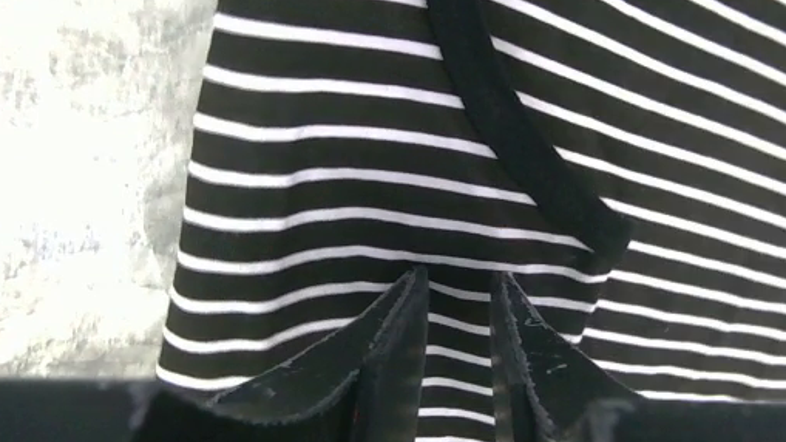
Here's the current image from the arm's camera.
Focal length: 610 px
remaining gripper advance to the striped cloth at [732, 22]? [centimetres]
Counting only the direction the gripper points, the striped cloth at [732, 22] is ahead of the jaw tips by 5.6 centimetres.
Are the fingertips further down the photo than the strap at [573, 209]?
Yes.
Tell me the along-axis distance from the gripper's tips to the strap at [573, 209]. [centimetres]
Along where the gripper points, the separation between its tips and the strap at [573, 209] is 2.3 centimetres.
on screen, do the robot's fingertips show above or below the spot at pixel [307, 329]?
The robot's fingertips appear above the spot at pixel [307, 329] in the image.
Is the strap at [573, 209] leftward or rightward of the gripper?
Horizontally, the strap at [573, 209] is offset from the gripper to the right.
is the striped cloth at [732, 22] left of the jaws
No.
